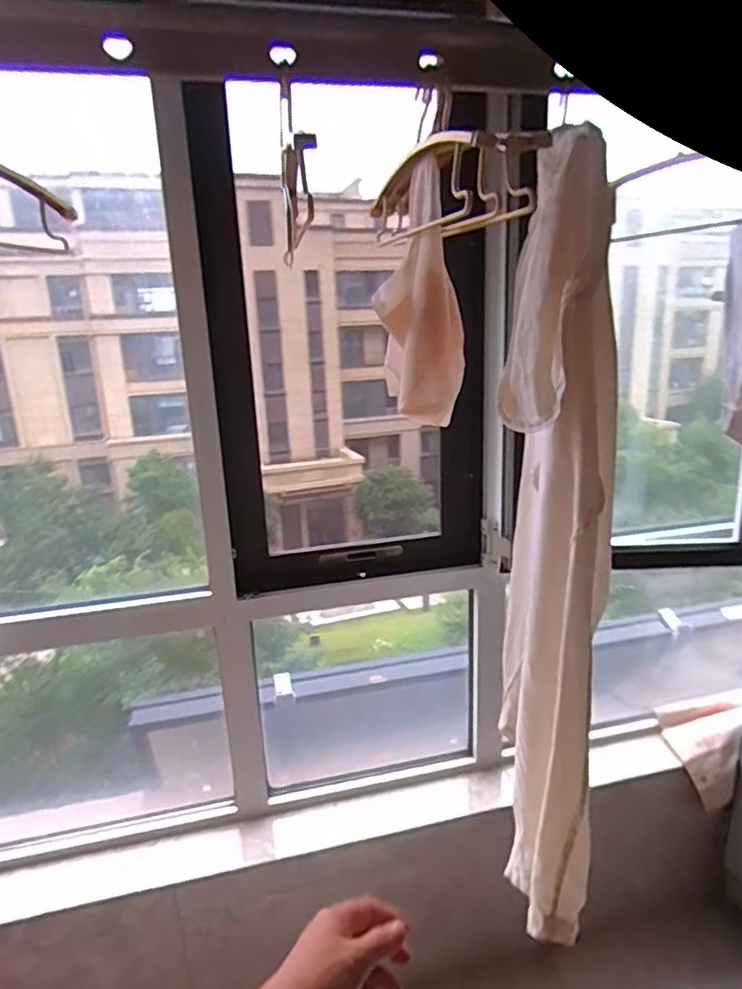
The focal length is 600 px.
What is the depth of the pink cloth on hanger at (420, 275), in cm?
69.6
